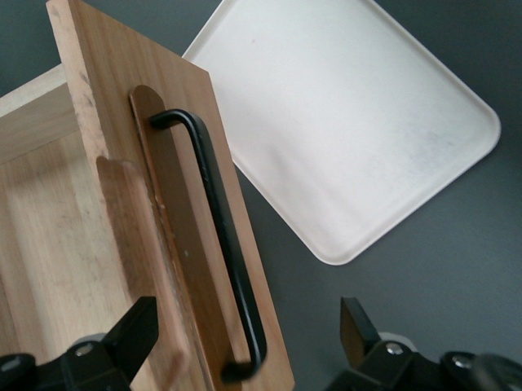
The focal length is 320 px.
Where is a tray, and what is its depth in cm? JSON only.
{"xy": [351, 125], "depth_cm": 40.6}
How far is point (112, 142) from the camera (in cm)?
17.1
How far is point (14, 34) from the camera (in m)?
0.60
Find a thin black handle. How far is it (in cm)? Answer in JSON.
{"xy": [234, 371], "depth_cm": 19.1}
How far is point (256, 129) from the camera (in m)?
0.45
